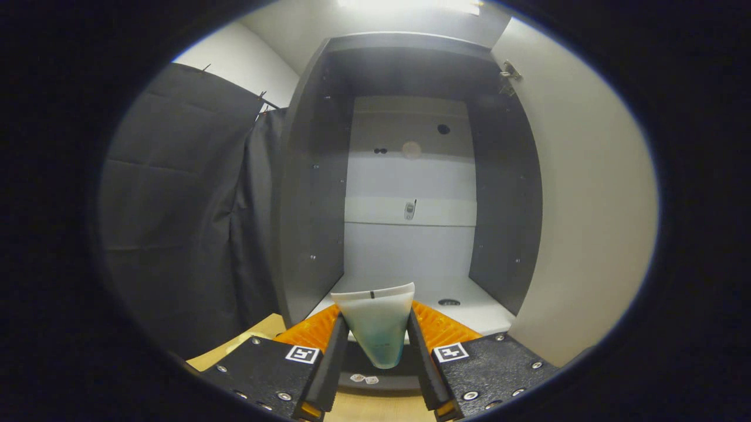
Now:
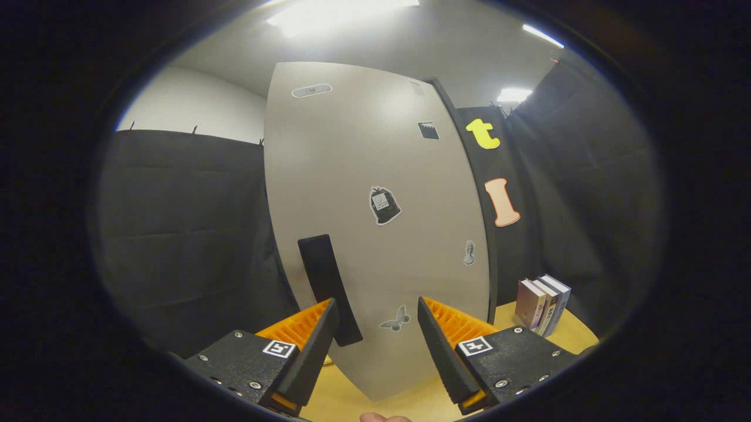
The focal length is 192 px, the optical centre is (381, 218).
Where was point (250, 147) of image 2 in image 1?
[248, 95]
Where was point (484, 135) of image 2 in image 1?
hidden
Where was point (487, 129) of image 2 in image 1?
hidden
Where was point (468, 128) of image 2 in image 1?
hidden
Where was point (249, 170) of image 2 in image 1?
[236, 117]
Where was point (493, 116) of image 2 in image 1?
hidden
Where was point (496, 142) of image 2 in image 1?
hidden
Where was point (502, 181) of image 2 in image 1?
hidden
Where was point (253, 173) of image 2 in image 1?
[241, 120]
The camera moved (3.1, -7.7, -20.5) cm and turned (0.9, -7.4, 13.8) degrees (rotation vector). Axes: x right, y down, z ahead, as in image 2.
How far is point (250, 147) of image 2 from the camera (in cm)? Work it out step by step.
Same point in image 1: (248, 95)
Lens distortion: too large to triangulate
Estimated depth ≈ 103.6 cm
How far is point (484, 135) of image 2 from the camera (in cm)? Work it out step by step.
Same point in image 1: hidden, so can't triangulate
Estimated depth ≈ 101.1 cm
